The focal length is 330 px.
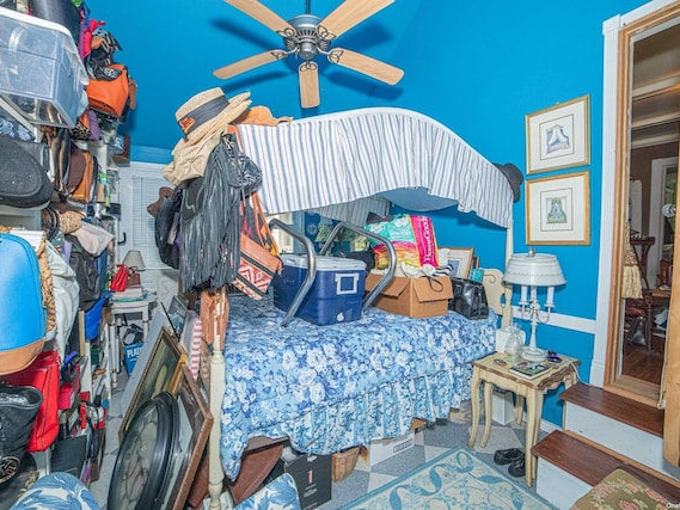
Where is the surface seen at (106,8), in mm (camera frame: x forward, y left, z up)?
(2552, 1857, 1960)

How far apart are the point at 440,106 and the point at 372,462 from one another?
10.6 feet

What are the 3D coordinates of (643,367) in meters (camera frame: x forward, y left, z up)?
(2.71, -2.41, -0.89)

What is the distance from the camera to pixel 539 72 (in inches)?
100

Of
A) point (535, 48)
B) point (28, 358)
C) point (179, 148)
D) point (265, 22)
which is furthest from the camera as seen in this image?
point (535, 48)

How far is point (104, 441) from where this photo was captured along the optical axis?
2.21 meters

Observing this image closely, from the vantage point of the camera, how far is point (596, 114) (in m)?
2.24

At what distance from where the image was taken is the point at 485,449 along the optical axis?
2302mm

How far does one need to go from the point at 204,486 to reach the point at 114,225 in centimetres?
315

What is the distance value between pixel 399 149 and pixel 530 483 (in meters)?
2.08

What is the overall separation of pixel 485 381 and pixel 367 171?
1.61 metres

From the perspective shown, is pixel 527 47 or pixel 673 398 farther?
pixel 527 47

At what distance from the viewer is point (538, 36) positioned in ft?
8.36

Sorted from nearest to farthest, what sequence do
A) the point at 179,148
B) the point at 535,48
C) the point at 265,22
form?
the point at 179,148 < the point at 265,22 < the point at 535,48

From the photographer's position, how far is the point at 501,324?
2683 mm

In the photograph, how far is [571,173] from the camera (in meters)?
2.37

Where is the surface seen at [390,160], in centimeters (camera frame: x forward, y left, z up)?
(186, -28, 53)

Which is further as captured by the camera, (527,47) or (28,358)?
(527,47)

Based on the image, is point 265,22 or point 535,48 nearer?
point 265,22

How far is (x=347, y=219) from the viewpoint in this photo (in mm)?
3184

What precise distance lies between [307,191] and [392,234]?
41.4 inches

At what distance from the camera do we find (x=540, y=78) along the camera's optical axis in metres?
2.55

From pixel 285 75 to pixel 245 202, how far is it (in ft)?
9.17
